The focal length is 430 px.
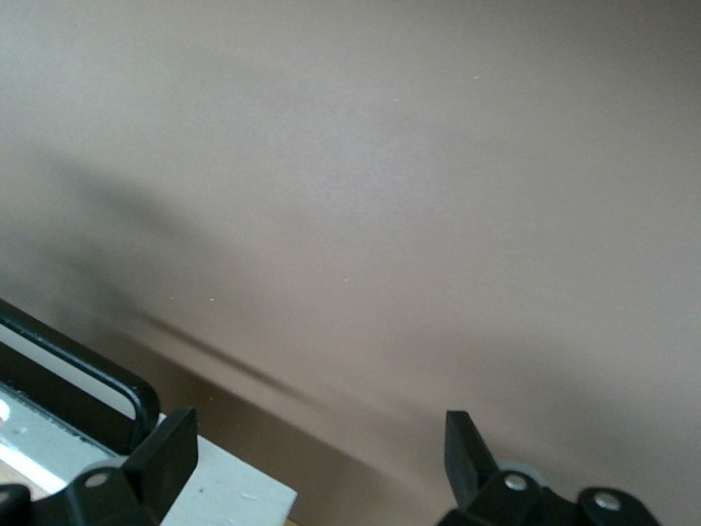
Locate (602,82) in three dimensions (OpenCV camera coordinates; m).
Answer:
(0.178, -0.130, 0.300)

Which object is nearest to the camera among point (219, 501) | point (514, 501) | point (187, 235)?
point (514, 501)

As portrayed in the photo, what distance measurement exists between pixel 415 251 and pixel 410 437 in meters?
0.149

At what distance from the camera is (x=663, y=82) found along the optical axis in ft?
0.953

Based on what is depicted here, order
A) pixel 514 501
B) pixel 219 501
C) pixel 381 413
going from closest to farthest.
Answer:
pixel 514 501
pixel 219 501
pixel 381 413

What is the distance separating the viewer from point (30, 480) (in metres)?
0.216

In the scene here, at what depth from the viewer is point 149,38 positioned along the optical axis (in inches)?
15.55

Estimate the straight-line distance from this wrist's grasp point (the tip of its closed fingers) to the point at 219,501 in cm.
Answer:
11.2

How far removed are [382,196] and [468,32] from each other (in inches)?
5.54

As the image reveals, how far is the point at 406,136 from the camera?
33.5 centimetres

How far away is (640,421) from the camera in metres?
0.297

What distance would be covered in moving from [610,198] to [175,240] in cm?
36.0

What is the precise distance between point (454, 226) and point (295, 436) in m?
0.221

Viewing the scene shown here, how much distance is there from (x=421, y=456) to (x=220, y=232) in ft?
0.832

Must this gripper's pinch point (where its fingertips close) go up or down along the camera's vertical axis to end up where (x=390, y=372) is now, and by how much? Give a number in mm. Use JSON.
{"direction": "down", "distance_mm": 27}

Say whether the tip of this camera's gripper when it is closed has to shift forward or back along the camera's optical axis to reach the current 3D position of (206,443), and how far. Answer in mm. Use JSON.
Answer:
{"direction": "forward", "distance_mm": 89}

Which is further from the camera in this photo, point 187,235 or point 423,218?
point 187,235

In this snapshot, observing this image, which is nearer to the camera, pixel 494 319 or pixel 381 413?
pixel 494 319

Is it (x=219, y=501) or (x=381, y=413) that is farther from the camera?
(x=381, y=413)

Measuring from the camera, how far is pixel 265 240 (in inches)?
14.45

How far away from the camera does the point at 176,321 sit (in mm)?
391

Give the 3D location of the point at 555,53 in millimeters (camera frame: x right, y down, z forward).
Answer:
(148, -155, 307)

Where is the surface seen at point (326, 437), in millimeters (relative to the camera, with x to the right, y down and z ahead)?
(-22, 146, 356)

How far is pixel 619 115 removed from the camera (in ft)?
0.976

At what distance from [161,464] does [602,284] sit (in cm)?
29.9

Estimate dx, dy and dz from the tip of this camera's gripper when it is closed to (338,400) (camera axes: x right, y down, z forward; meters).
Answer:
(-0.001, 0.053, 0.189)

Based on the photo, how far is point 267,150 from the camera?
14.40 inches
